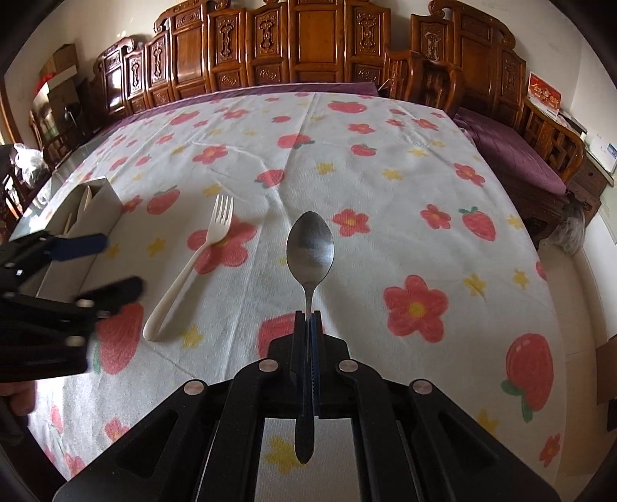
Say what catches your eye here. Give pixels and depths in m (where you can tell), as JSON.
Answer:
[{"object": "white organizer box", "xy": [100, 205]}, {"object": "metal spoon", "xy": [311, 247], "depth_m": 0.140}]

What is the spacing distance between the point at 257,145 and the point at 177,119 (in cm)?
32.8

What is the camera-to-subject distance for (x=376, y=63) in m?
0.788

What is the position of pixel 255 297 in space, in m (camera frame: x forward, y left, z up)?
(0.178, 0.039, -0.028)

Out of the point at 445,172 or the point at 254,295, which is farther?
the point at 445,172

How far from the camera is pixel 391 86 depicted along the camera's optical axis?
2.228 ft

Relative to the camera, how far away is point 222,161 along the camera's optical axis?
0.294 m

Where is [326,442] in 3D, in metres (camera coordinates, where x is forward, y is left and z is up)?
(0.117, -0.012, -0.114)

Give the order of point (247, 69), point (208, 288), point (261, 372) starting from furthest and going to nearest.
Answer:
point (247, 69) → point (208, 288) → point (261, 372)

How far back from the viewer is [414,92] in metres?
0.478

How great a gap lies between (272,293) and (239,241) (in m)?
0.063

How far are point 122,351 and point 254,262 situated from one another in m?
0.147

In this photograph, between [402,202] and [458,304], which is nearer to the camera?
[458,304]

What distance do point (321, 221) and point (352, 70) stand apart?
3.728 feet

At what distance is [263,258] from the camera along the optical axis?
0.199 metres

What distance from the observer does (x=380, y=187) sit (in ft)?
0.813

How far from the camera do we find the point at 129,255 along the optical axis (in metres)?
0.207

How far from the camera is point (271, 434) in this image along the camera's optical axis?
121 millimetres
